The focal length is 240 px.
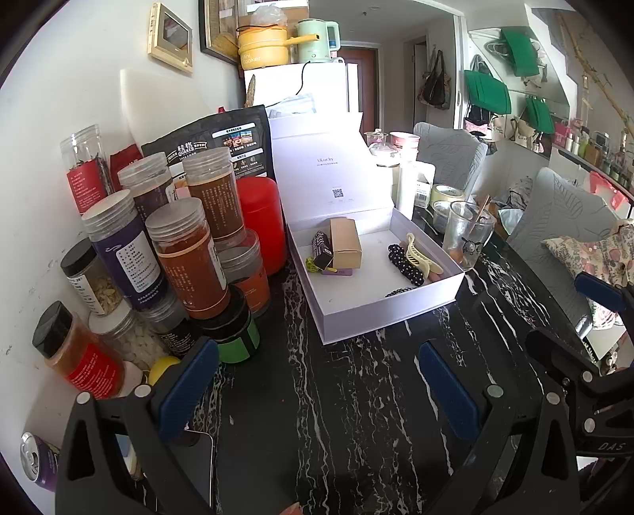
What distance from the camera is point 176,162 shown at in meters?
0.326

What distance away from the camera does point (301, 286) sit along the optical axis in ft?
1.281

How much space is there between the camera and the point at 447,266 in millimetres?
343

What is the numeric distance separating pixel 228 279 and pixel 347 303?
0.173 meters

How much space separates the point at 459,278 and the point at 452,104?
207.7cm

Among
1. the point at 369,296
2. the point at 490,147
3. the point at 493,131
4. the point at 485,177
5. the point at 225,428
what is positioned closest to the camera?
the point at 225,428

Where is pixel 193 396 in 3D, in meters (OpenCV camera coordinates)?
(-0.048, 0.050, 0.077)

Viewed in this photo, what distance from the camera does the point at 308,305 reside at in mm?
358

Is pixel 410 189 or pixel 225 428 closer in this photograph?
pixel 225 428

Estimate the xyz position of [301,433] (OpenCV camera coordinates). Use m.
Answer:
(-0.015, 0.175, 0.215)

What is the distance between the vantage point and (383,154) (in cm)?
48.9

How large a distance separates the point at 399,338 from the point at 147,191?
1.131 feet

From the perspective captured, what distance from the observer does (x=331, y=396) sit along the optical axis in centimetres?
24.8

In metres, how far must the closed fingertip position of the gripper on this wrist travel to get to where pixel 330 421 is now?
0.161

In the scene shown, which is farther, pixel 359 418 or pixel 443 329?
pixel 443 329

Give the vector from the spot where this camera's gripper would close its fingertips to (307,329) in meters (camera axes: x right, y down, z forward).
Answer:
(-0.011, 0.048, 0.195)

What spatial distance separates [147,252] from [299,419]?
9.20 inches

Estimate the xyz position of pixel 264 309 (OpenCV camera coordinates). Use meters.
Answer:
(-0.075, 0.060, 0.346)

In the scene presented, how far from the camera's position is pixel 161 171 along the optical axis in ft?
0.655

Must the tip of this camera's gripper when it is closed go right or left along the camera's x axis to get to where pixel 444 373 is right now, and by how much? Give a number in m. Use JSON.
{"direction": "right", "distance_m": 0.051}

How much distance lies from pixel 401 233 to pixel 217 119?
408mm

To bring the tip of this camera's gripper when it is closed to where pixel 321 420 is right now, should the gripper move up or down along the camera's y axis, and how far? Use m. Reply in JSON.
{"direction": "down", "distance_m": 0.129}

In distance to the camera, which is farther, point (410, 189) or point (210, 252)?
point (410, 189)

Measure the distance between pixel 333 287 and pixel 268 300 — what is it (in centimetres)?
10.3

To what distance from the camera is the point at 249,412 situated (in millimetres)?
234

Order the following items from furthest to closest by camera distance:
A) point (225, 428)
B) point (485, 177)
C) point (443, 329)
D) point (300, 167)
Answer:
point (485, 177) > point (300, 167) > point (443, 329) > point (225, 428)

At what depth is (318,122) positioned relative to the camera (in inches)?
18.79
